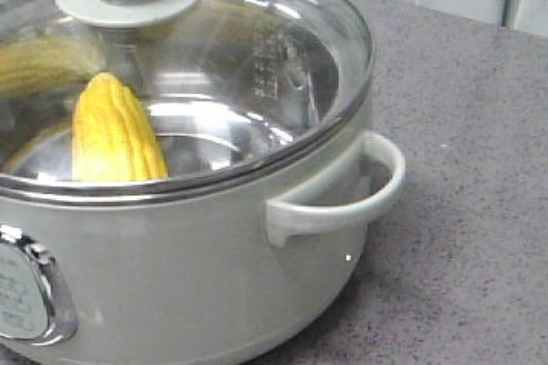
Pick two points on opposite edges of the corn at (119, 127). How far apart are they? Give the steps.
True size ~ 4.3 cm
Endpoints: (73, 127), (151, 127)
Size in pixels = 151 - 73 = 78 px
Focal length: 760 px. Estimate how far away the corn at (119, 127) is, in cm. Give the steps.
Depth = focal length * true size / size in pixels = 760 * 4.3 / 78 = 41.9 cm
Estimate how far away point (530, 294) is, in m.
0.449
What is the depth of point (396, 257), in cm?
47.5
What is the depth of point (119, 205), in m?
0.303
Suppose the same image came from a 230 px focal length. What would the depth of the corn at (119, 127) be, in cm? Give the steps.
Depth = focal length * true size / size in pixels = 230 * 4.3 / 78 = 12.7 cm
